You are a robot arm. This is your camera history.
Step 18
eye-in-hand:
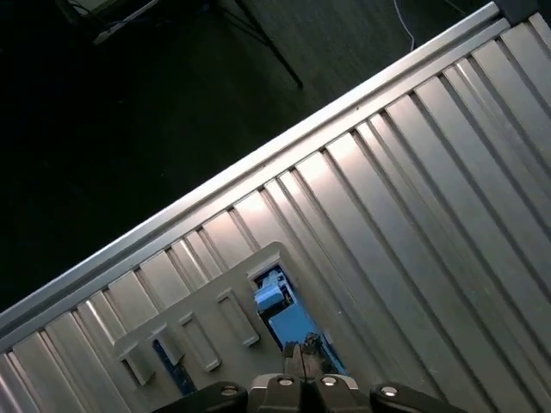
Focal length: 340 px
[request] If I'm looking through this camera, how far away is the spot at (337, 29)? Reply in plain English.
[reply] Maybe 1130 mm.
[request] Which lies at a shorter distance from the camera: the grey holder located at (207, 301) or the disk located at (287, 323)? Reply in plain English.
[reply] The disk is closer.
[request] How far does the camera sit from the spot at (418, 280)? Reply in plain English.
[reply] 362 mm, roughly.
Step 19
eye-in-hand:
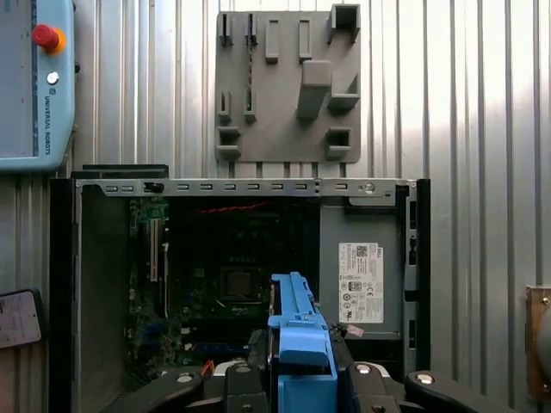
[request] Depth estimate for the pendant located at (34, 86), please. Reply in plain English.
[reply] 461 mm.
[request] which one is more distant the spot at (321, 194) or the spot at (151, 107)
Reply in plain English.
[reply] The spot at (151, 107).
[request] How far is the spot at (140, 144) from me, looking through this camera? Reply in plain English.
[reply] It's 493 mm away.
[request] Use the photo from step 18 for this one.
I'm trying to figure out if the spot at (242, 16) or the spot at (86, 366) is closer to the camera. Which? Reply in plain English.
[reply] Closer: the spot at (86, 366)
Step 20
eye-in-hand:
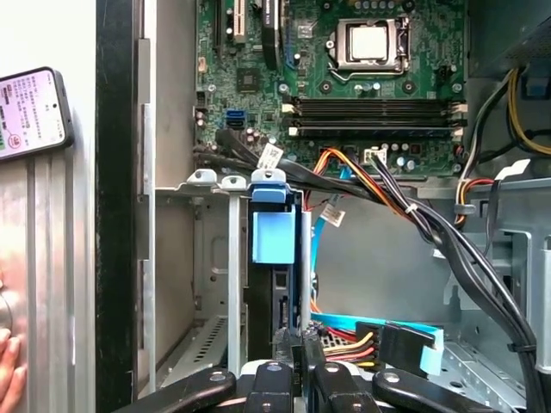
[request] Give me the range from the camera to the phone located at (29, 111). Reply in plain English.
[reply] 326 mm or so.
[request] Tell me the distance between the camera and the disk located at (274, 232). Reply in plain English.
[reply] It's 173 mm away.
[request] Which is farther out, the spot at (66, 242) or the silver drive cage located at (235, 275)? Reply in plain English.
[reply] The spot at (66, 242), by depth.
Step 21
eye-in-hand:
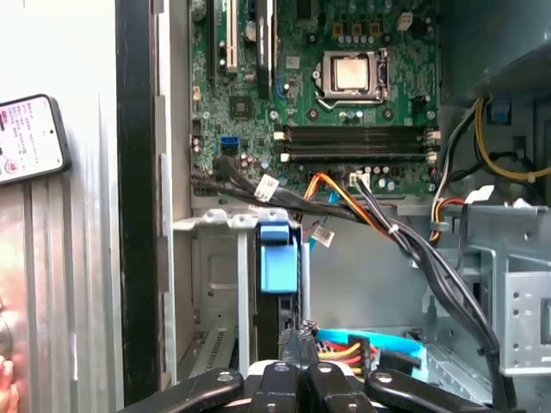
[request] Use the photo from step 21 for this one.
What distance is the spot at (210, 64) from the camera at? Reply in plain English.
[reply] That's 325 mm.
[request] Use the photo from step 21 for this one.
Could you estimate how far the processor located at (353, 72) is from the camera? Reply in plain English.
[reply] Approximately 331 mm.
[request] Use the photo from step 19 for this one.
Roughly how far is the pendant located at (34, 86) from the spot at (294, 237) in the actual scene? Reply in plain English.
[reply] roughly 412 mm
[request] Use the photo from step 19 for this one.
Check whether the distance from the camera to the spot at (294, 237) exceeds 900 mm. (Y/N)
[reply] N
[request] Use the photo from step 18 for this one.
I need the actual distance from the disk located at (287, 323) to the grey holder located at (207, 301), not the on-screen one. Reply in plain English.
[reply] ~160 mm
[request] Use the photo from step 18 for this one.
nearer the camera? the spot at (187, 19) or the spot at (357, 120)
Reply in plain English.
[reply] the spot at (357, 120)
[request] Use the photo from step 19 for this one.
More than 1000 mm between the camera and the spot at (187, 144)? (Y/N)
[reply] N
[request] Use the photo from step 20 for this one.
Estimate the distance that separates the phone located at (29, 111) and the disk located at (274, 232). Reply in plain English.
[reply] About 302 mm.
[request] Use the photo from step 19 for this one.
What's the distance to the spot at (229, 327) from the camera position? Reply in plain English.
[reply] Close to 465 mm.
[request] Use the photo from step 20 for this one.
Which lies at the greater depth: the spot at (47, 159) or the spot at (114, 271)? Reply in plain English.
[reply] The spot at (47, 159), it's more distant.
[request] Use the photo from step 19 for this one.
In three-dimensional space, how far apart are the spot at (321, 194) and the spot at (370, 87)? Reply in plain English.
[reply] 251 mm
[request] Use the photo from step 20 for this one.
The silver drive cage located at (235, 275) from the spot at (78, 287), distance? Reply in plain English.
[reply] It comes to 244 mm.
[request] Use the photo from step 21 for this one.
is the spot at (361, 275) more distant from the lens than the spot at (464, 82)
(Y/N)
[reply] Y
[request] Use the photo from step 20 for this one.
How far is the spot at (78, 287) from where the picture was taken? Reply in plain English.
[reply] Looks like 339 mm.
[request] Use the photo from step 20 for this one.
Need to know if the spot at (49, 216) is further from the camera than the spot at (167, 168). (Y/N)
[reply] Y
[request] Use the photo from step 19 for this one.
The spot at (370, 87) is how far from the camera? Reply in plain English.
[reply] That's 484 mm.
